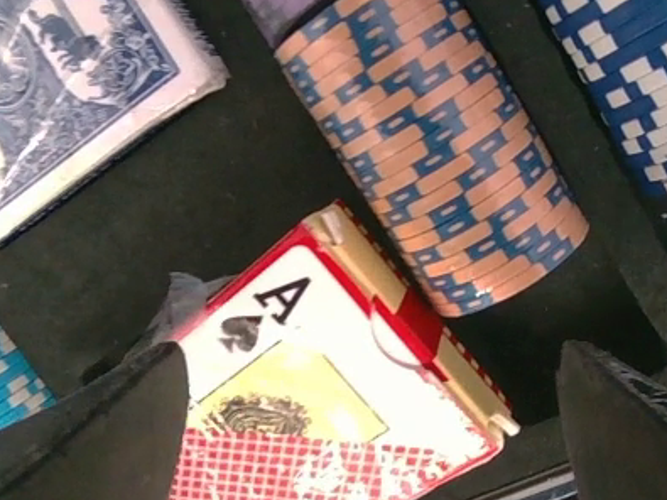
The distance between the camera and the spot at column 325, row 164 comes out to 16.7cm.
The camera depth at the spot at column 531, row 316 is 17.5cm.
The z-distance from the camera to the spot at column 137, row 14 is 16.3cm.
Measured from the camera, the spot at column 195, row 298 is 17.6cm away.
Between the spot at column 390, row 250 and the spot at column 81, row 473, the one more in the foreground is the spot at column 81, row 473.
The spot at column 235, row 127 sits 17.1cm from the camera.
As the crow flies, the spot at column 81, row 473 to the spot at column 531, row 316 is 11.5cm.
